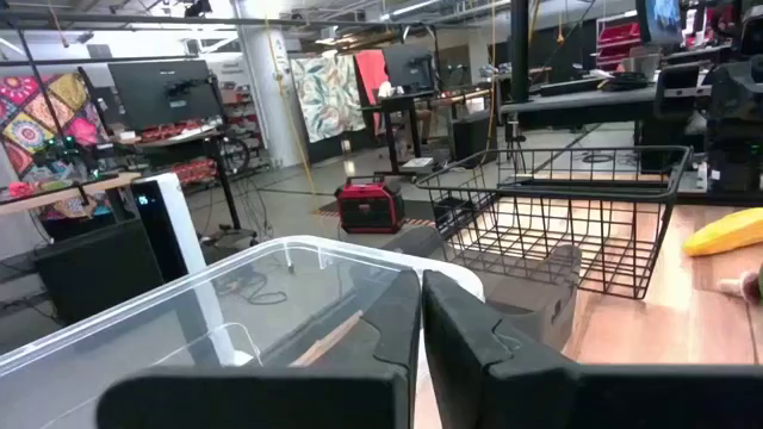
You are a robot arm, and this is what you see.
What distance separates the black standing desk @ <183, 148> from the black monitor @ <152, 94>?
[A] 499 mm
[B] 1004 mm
[A] 499 mm
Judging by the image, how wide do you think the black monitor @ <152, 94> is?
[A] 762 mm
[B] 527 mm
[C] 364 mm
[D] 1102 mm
[C] 364 mm
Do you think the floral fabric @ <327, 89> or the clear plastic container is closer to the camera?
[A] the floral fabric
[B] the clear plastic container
[B] the clear plastic container
